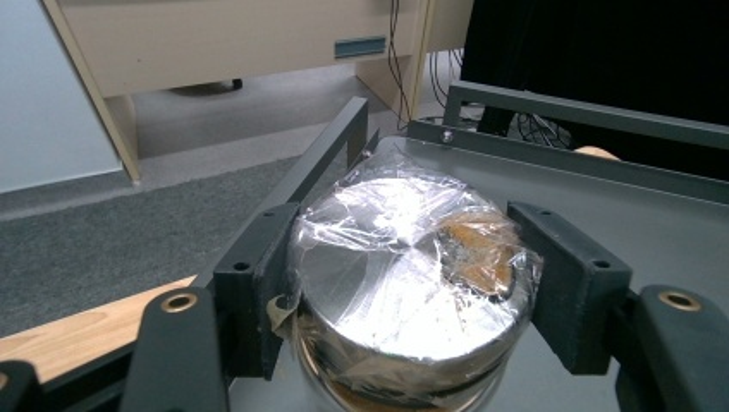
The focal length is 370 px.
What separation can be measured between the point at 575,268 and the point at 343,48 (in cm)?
161.2

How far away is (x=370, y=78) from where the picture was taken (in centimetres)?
214.9

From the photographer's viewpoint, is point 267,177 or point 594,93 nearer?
point 594,93

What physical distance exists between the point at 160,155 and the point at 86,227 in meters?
0.444

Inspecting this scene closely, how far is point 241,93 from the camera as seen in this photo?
205.7 cm

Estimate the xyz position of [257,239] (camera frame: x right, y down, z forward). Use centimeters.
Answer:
(-2.3, 0.7, 8.0)

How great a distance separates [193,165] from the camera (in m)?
1.555

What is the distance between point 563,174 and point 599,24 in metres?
0.925

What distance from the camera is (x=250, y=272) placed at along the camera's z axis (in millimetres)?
68

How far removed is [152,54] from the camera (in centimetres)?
122.2

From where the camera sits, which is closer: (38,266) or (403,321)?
(403,321)

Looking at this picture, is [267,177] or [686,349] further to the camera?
[267,177]

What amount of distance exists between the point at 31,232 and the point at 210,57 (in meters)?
0.835

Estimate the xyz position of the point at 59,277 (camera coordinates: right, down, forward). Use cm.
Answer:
(-92.3, 21.4, 111.9)

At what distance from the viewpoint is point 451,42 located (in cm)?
169.6

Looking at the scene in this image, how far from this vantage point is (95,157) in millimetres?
1309

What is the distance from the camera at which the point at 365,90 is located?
219.5cm
